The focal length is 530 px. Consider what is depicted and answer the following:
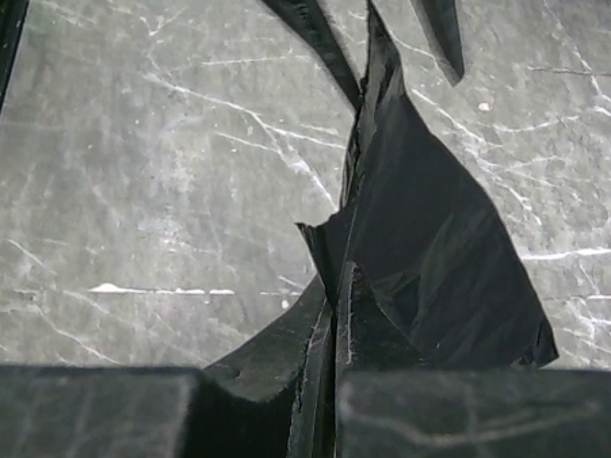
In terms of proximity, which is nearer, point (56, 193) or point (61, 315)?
point (61, 315)

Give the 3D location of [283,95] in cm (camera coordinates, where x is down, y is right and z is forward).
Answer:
(-12.3, -1.9, 49.1)

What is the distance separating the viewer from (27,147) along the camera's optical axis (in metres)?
0.479

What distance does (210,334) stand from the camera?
428mm

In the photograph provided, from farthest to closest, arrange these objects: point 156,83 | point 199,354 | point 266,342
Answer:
point 156,83 → point 199,354 → point 266,342

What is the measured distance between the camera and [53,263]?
44.8cm

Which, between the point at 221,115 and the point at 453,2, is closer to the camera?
the point at 453,2

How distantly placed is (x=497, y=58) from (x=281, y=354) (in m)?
0.494

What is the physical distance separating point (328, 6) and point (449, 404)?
0.541 meters

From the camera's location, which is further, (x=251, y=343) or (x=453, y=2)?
(x=453, y=2)

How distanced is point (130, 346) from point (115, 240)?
87 mm

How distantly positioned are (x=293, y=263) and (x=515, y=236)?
7.58 inches

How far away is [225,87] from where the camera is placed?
494mm

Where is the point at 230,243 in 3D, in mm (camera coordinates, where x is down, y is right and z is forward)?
(12, -60, 450)

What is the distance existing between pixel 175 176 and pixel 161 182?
0.012 m

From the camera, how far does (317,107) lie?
487 mm

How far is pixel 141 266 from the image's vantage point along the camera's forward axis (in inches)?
17.52

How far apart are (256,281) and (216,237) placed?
1.98 inches

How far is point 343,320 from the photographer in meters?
0.103

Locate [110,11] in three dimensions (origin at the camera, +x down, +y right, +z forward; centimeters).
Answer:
(-20.8, -18.6, 52.2)

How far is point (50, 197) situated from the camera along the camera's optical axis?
46.4cm

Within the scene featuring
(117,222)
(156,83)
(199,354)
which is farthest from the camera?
(156,83)

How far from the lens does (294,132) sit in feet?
1.572
